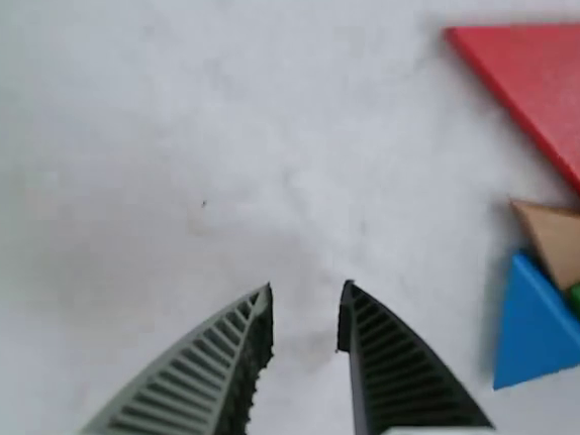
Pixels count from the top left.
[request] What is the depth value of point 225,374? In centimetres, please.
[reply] 9.2 cm.
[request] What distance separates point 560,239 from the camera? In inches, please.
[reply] 4.8 in.
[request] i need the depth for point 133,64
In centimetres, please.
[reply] 11.7 cm.
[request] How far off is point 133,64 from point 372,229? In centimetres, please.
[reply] 7.8 cm.
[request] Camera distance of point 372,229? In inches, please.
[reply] 5.2 in.
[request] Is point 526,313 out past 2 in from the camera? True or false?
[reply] True.
